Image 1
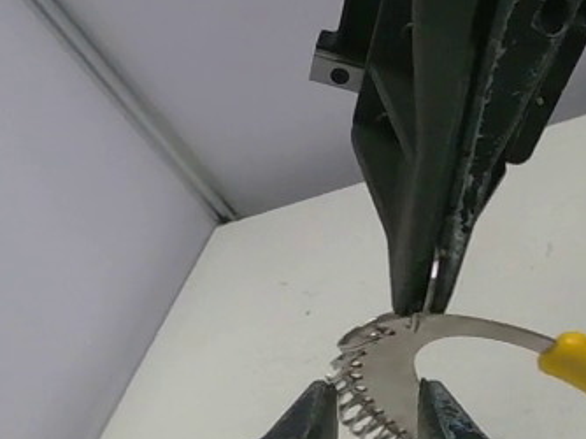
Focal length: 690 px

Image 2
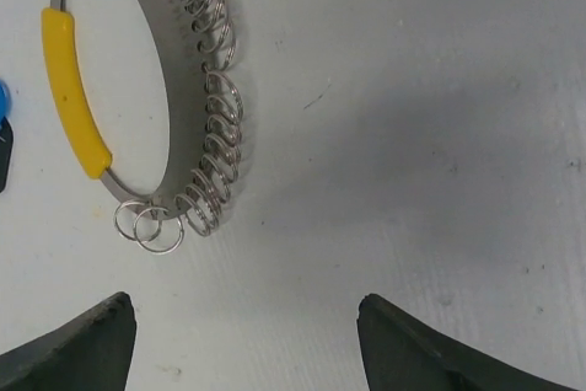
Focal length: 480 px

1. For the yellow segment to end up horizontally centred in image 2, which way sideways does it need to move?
Right.
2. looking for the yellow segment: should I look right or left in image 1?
Right.
